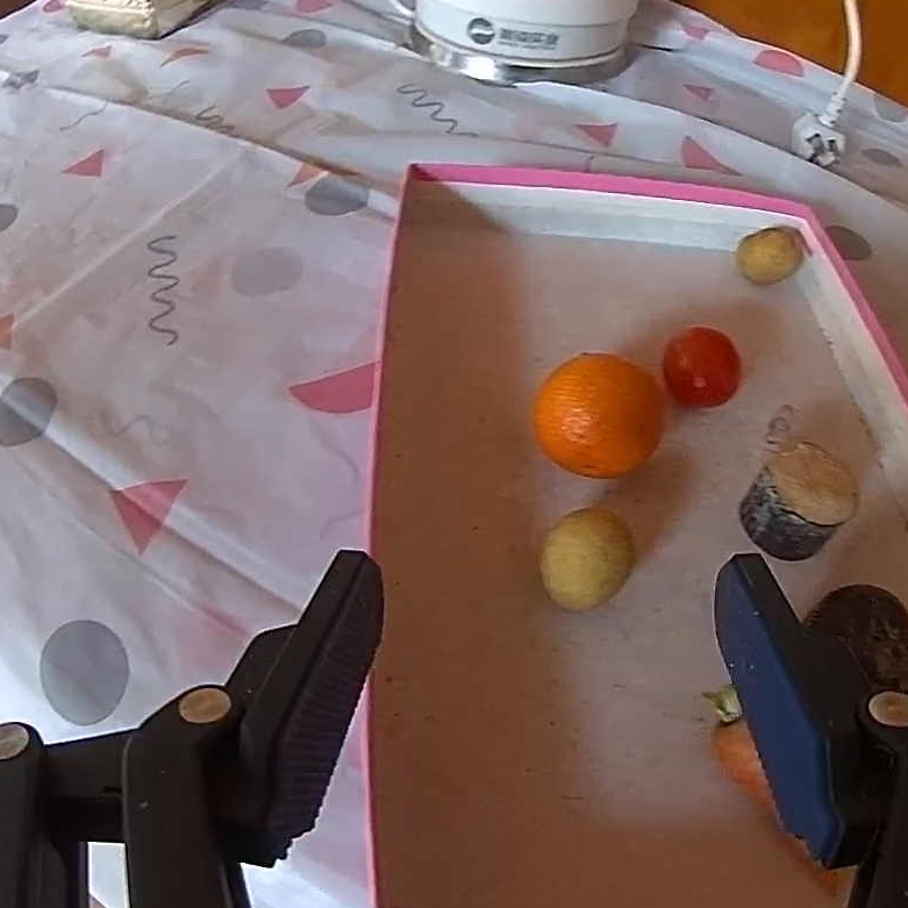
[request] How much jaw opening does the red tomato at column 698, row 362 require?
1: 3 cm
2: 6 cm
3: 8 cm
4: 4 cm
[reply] 1: 3 cm
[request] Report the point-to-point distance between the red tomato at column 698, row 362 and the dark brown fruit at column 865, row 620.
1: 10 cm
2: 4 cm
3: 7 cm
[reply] 1: 10 cm
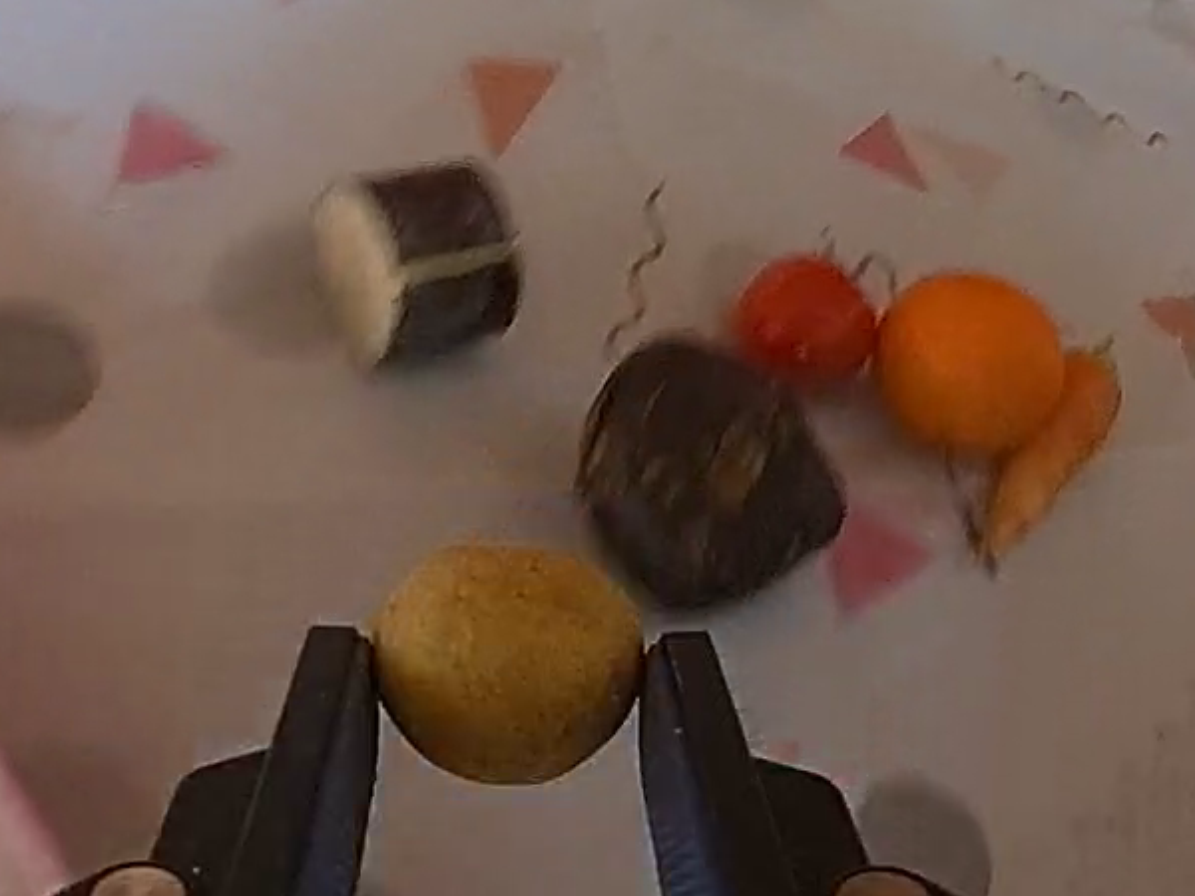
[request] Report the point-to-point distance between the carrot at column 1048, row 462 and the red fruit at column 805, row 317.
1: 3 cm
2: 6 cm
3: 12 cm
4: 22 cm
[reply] 2: 6 cm
